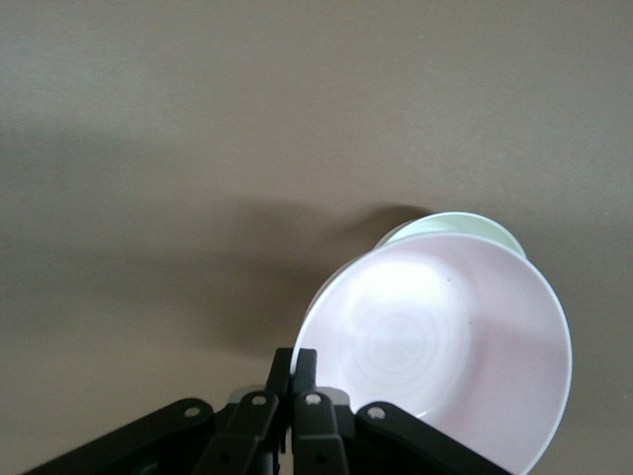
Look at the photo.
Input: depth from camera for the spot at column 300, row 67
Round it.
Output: 0.26 m
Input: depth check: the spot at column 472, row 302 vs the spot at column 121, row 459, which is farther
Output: the spot at column 472, row 302
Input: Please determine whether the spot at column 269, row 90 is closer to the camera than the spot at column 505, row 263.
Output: no
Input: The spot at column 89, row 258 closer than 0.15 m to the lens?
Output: no
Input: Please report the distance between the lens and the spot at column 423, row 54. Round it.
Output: 0.26 m
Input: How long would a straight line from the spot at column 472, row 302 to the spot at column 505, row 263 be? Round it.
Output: 0.03 m
